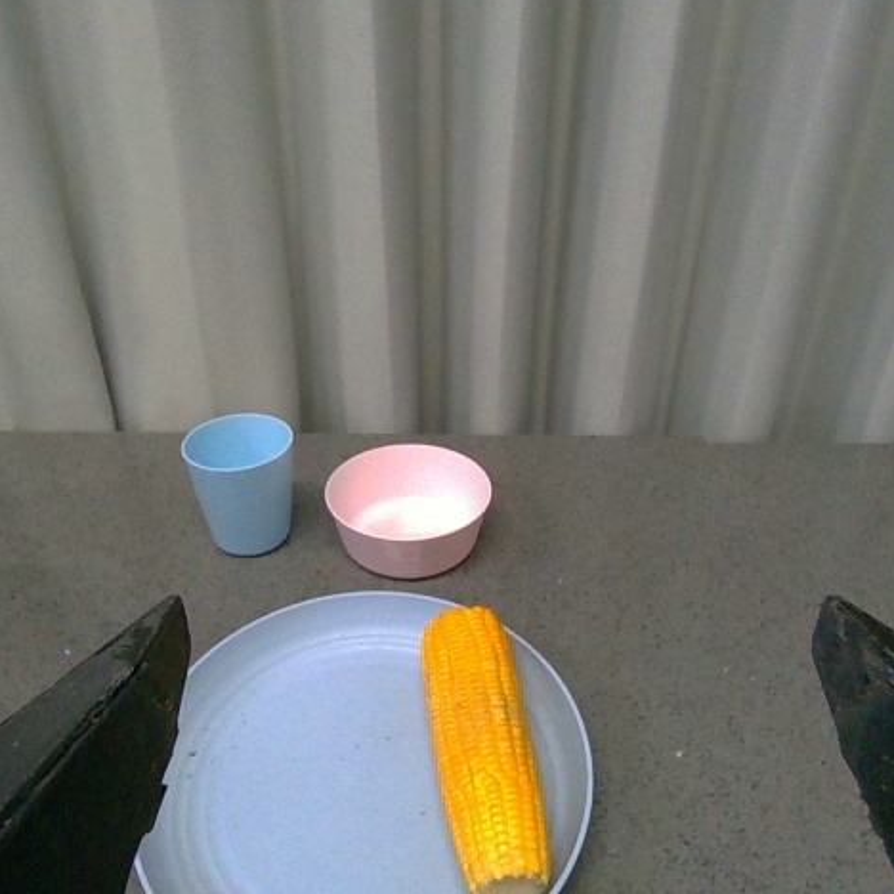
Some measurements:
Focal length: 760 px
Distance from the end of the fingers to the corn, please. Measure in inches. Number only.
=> 11.3
